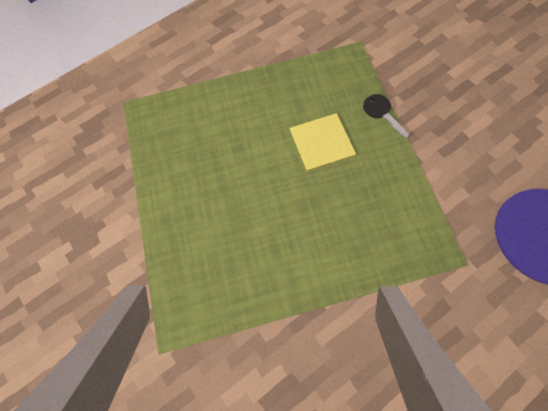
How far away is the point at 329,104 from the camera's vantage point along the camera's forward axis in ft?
1.274

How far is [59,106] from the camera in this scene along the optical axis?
1.342ft

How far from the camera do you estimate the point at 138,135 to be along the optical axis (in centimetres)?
38.8

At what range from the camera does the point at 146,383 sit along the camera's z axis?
30.0 cm

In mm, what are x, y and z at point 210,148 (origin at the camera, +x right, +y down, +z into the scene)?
(-65, -59, 377)

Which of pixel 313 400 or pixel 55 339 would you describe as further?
pixel 55 339

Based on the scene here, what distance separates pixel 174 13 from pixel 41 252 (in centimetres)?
31.4

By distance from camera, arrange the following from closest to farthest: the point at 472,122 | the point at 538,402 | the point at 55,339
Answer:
the point at 538,402, the point at 55,339, the point at 472,122

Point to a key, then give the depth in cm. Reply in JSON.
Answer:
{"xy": [382, 110], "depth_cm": 37.8}

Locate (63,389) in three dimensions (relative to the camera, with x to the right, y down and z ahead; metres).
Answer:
(-0.041, 0.036, 0.072)

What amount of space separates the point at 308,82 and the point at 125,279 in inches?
10.72

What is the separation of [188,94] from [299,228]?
19.5 centimetres

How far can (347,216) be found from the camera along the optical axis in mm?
341

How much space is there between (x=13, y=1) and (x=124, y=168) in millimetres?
1619

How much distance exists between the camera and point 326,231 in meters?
0.337

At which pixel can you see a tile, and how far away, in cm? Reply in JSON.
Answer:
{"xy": [322, 141], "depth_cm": 36.9}

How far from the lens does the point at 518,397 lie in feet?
0.922

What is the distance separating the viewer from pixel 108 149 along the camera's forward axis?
385 millimetres

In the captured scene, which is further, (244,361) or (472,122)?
(472,122)
